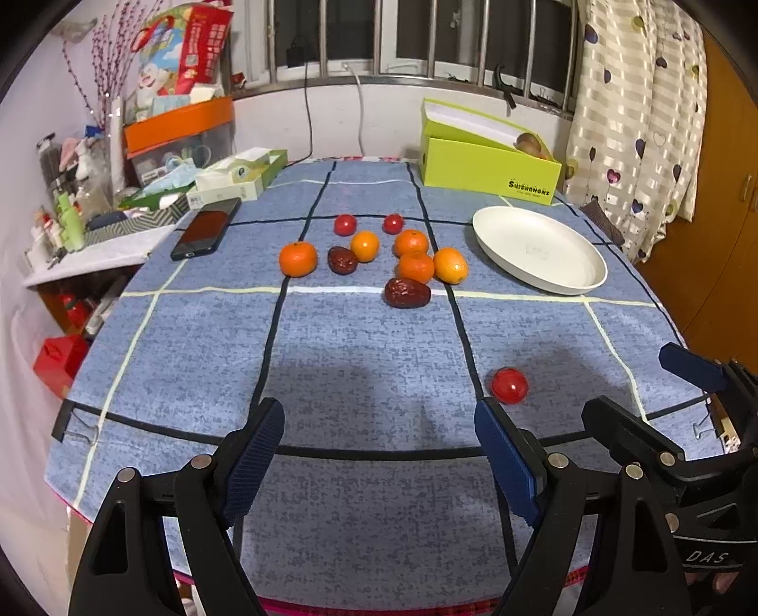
Input: If only the right half of the picture were kept, would the black phone at (203, 234) be cropped out?
Output: yes
Input: Which side of the image, left or right, is nearer to the black phone at (203, 234)?
Output: left
